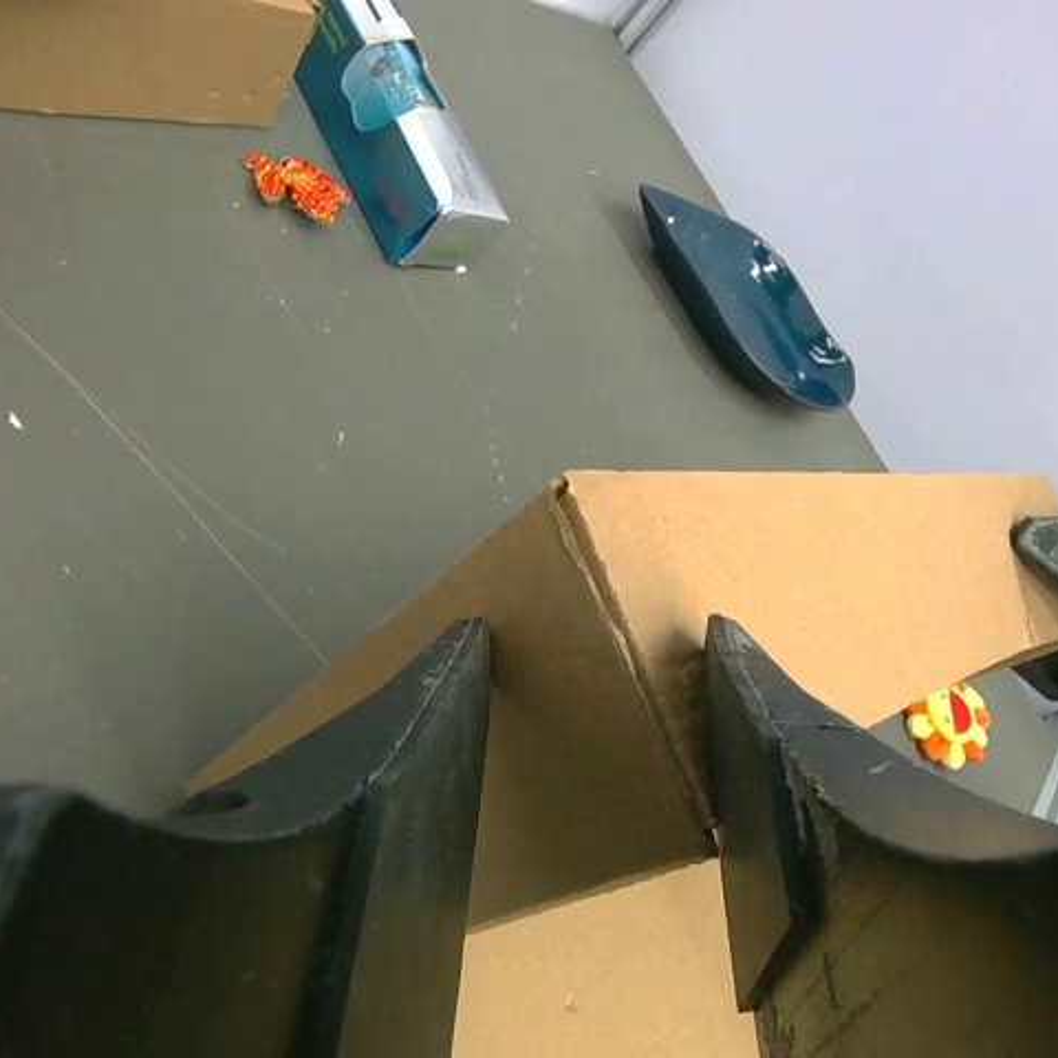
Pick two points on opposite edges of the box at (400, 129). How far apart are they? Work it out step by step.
Real span ≈ 5.9 cm
Endpoints: (338, 161), (446, 106)
Span in the image = √((446 - 338)² + (161 - 106)²) = 121 px
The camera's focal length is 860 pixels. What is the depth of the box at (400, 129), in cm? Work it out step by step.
Distance from the camera = focal length × real span / span in the image = 860 × 5.9 / 121 = 41.9 cm
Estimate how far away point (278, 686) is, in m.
0.28
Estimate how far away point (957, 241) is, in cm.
67.3
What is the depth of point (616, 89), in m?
0.69
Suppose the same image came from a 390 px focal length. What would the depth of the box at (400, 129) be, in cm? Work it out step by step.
Distance from the camera = focal length × real span / span in the image = 390 × 5.9 / 121 = 19.0 cm
